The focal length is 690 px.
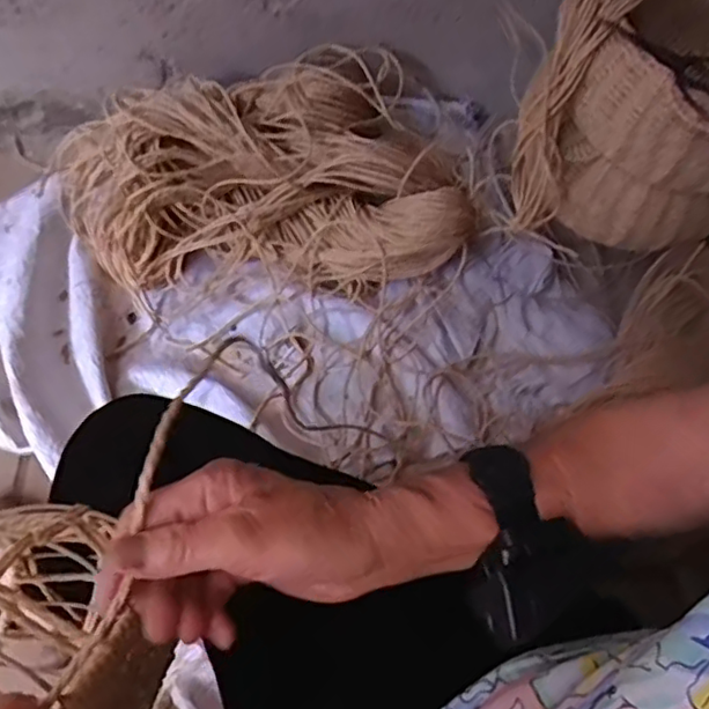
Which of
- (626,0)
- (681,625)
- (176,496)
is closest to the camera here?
(681,625)

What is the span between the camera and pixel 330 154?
96.4cm

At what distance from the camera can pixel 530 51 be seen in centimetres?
81.4

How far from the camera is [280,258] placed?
1019 mm

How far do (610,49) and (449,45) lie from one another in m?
0.438

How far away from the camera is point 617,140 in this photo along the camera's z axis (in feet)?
2.592

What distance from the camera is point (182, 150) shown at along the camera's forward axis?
953mm

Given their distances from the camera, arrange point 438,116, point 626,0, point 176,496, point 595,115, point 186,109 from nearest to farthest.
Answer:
1. point 176,496
2. point 626,0
3. point 595,115
4. point 186,109
5. point 438,116

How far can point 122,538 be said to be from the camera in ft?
1.026

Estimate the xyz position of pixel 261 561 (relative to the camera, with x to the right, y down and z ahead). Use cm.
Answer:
(-4.0, 9.1, 30.3)

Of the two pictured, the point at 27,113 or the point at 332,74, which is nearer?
the point at 332,74

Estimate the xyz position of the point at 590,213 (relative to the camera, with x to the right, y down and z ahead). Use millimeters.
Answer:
(304, -181, 877)

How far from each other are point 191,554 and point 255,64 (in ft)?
3.018

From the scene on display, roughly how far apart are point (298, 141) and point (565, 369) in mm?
498

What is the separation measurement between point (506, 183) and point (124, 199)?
523 millimetres

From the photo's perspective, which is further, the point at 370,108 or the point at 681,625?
the point at 370,108

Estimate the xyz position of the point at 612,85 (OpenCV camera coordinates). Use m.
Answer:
(0.281, -0.292, 0.744)

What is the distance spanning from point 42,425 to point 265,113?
52.3 centimetres

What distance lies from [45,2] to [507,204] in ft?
2.230

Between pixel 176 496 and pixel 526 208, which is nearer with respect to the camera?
pixel 176 496

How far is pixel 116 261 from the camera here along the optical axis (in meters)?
1.040

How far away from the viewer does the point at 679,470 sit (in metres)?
0.339

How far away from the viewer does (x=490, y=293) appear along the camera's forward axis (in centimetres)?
105.6
